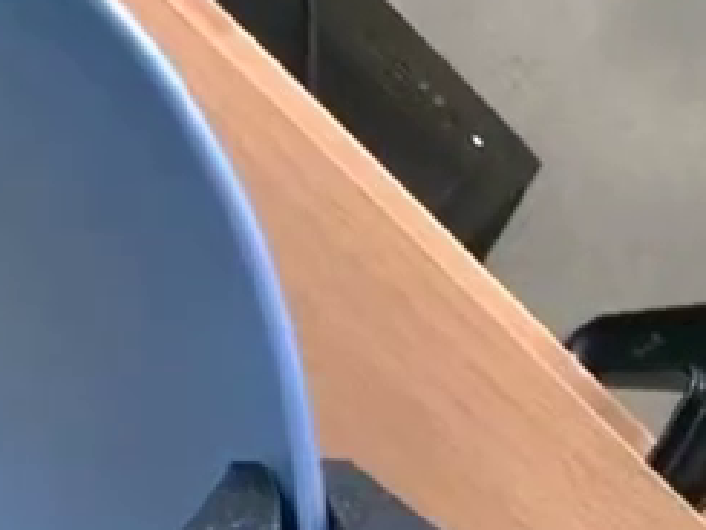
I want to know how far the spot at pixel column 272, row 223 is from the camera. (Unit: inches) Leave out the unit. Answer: 6.7
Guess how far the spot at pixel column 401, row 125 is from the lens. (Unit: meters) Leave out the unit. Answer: 0.695
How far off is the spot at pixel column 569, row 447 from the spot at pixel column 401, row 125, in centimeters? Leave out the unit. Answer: 53.6
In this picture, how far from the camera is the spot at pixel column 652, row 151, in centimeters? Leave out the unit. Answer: 129.6
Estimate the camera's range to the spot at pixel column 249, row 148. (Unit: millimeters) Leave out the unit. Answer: 172
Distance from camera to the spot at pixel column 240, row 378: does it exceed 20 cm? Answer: no
